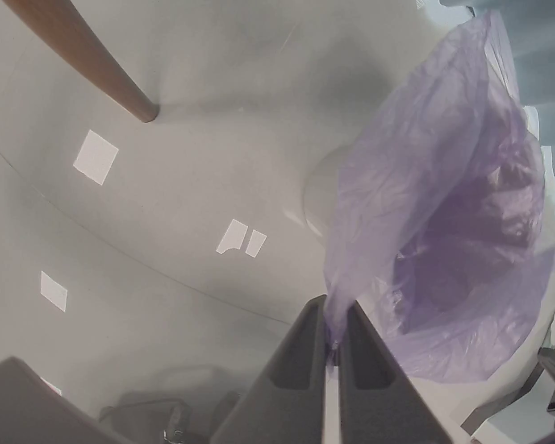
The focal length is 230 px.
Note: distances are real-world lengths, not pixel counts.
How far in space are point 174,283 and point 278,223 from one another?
0.608 ft

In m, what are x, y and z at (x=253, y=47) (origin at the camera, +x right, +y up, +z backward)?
(-0.047, 0.254, -0.287)

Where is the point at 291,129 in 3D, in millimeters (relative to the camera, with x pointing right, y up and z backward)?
(18, 138, -328)

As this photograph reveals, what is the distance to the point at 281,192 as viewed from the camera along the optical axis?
349 millimetres

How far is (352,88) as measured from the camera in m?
0.328

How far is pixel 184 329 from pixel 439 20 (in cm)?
81.2

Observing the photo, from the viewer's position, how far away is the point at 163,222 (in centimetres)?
32.8

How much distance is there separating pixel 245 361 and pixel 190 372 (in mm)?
104

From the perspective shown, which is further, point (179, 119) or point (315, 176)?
point (315, 176)

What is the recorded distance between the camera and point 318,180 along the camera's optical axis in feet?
1.163

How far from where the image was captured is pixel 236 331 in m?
0.391

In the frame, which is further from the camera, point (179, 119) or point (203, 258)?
point (203, 258)

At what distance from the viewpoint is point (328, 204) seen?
0.368 meters

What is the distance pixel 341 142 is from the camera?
1.140 ft

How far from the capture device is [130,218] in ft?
1.042

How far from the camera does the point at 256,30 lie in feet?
0.917

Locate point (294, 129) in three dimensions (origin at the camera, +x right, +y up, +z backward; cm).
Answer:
(2.3, 13.8, -32.9)

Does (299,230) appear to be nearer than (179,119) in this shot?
No

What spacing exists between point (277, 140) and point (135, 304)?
340mm

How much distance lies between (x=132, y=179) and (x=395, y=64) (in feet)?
1.582

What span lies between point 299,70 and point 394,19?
0.246 m
